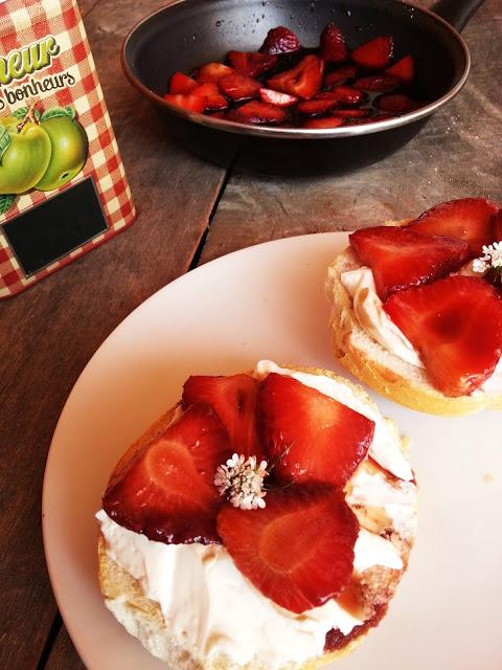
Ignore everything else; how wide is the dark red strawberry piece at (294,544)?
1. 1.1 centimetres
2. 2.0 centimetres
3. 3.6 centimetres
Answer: 3
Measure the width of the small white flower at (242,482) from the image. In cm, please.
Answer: 1.5 centimetres
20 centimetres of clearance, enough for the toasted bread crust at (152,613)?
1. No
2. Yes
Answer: 2
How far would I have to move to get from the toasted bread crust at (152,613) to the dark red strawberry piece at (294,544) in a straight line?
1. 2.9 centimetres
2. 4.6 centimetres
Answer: 2
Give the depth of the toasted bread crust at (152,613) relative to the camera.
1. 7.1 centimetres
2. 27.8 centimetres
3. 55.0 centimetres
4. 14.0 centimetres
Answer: 2
